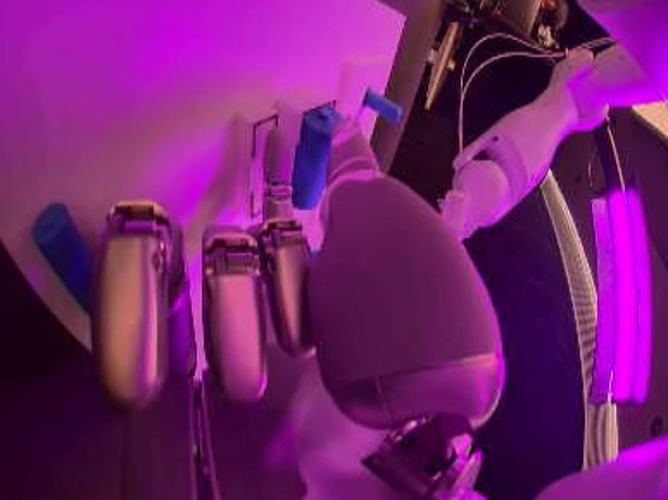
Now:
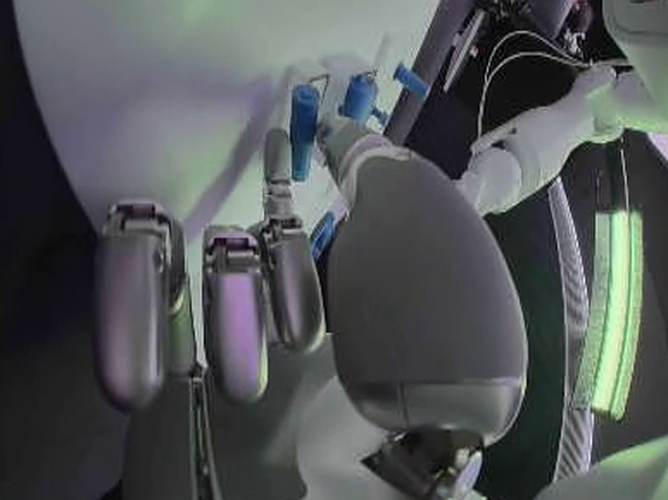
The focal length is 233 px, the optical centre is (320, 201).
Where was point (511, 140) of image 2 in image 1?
[494, 147]
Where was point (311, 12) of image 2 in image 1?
[249, 52]
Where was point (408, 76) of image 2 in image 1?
[377, 101]
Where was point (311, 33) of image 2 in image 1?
[253, 74]
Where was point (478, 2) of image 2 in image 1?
[449, 15]
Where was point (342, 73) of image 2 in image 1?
[293, 111]
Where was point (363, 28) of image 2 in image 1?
[317, 59]
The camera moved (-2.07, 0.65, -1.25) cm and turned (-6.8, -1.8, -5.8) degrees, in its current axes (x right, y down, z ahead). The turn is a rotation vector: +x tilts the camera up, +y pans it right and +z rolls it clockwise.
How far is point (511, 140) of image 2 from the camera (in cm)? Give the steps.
Match in image 1: (494, 147)
Lens distortion: too large to triangulate
Depth by eye ~ 31.4 cm
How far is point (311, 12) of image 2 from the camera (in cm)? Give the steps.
Match in image 1: (249, 52)
Lens distortion: too large to triangulate
Depth by eye ~ 11.1 cm
